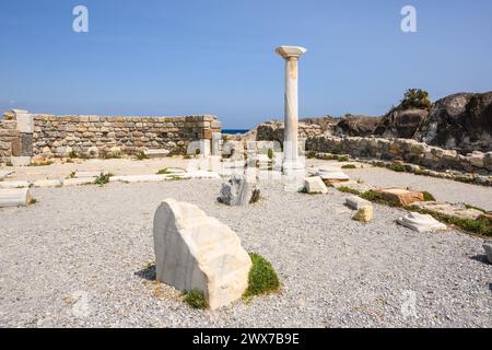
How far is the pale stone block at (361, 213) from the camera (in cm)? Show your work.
Edges: (352, 216), (373, 216)
Actual size ≈ 33.7 cm
Size in the image = 373 − 352 = 21 px
Focal length ≈ 390 px
Depth = focal length × actual size / size in the image = 390 × 33.7 / 21 = 625.9 cm
